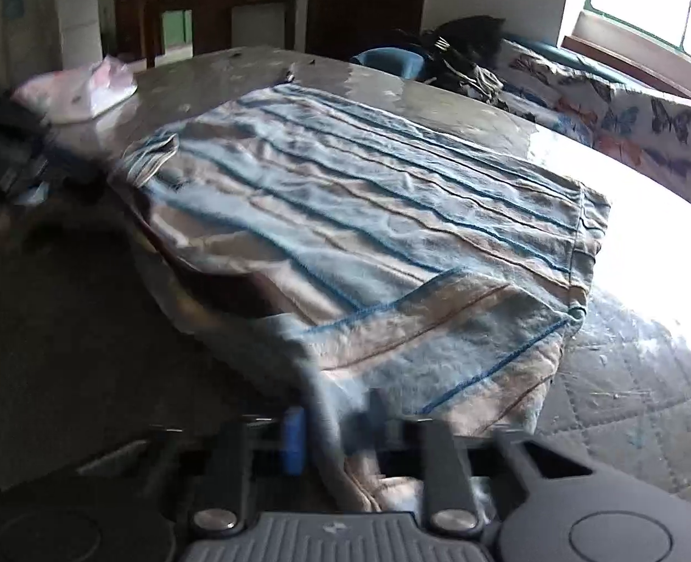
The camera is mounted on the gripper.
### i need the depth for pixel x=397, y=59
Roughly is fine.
1403 mm

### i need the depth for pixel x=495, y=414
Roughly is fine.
167 mm

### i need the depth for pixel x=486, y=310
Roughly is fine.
207 mm

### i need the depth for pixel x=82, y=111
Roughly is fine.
428 mm

